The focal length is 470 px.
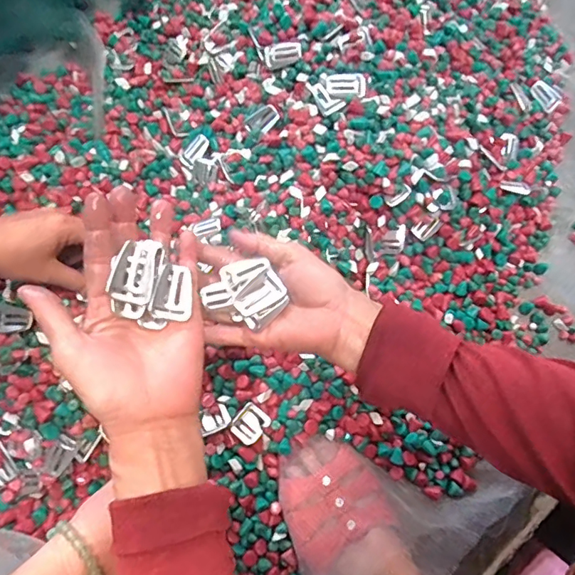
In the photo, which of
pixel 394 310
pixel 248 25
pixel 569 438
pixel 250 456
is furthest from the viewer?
pixel 248 25

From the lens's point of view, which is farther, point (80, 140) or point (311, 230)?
point (80, 140)

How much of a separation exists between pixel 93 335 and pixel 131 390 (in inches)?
1.74

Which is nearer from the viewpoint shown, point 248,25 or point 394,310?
point 394,310

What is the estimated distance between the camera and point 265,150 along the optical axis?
523 millimetres

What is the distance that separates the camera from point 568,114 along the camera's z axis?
0.598 metres

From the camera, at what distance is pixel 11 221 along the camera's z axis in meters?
0.430

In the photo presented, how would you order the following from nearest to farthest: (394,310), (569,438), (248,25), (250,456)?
1. (569,438)
2. (394,310)
3. (250,456)
4. (248,25)

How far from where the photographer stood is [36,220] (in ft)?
1.455

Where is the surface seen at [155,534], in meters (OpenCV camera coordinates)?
(-0.072, 0.136, 0.260)

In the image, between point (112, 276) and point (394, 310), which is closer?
point (112, 276)

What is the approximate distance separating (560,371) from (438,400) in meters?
0.081

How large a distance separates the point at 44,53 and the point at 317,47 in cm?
34.3

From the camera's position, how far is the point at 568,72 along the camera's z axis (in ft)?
2.003

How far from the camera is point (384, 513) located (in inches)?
17.95

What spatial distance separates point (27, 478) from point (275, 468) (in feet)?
0.797

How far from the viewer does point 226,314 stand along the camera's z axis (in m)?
0.375

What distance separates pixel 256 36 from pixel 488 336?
42.0cm

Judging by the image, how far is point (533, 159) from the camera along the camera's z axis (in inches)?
22.74

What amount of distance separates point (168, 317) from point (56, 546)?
0.182 meters

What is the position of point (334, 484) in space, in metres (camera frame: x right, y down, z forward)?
(0.046, 0.195, 0.468)

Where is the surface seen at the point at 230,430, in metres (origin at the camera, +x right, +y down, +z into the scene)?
(-0.057, 0.144, 0.475)

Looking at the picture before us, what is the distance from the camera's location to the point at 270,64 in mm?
520
